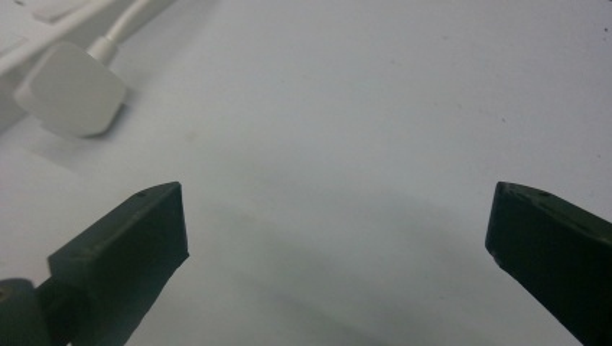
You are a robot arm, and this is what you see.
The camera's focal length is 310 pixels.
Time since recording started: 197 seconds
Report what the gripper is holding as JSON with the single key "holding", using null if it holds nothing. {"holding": null}
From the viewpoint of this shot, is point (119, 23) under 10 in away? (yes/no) Yes
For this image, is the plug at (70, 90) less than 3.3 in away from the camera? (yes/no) No
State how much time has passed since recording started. 197 seconds have passed since recording started.
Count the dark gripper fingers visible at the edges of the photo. There are two dark gripper fingers.
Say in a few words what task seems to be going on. Possibly handling a plug and power strip
